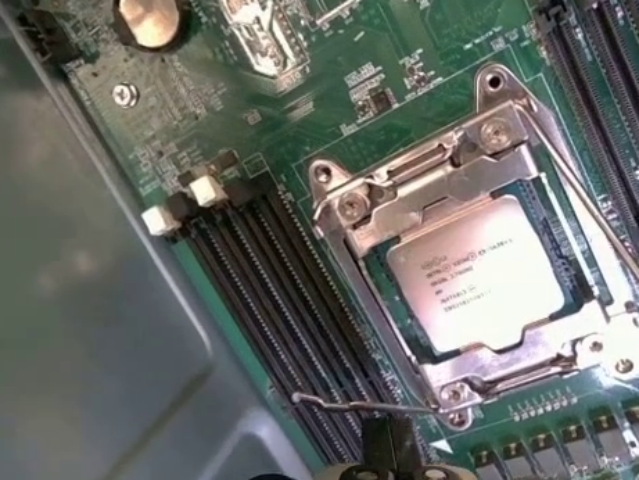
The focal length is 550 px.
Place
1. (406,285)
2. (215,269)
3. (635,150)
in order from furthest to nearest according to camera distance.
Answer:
1. (215,269)
2. (406,285)
3. (635,150)

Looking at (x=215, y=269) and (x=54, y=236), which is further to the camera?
(x=215, y=269)

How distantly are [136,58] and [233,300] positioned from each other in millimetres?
84

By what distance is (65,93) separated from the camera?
0.607ft

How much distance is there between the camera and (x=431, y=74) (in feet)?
0.504

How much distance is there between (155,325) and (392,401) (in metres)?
0.084

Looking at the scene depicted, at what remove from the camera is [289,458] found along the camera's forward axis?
206mm

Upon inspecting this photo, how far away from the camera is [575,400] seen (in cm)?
16.8

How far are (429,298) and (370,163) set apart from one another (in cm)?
4.5

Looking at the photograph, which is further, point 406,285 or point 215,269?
point 215,269

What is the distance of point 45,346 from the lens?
13.9 cm

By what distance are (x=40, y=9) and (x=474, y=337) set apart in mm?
173

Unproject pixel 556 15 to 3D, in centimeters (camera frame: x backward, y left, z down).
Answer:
(-13.0, -5.7, -5.4)

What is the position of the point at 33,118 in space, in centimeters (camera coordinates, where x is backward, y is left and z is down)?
(-17.1, 8.6, -3.7)

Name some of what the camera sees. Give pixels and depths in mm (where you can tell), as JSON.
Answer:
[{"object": "coin battery", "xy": [151, 7], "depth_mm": 166}, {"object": "thin wire lever", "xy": [348, 404]}, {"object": "green motherboard", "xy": [362, 53], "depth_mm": 157}]

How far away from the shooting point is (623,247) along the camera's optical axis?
0.494 ft

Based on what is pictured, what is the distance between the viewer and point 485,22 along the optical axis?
0.479 feet

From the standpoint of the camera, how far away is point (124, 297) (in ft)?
0.557
